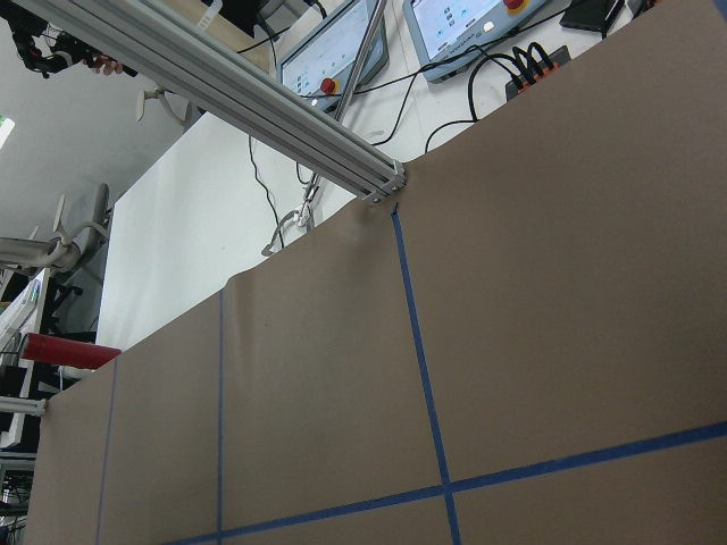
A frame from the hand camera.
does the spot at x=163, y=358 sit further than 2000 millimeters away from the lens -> No.
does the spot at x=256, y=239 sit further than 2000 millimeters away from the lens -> No.
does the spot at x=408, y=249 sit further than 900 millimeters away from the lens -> No.
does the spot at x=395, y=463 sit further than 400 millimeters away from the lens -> Yes.
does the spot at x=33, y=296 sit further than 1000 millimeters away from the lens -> Yes.
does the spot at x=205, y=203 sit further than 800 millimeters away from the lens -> Yes.
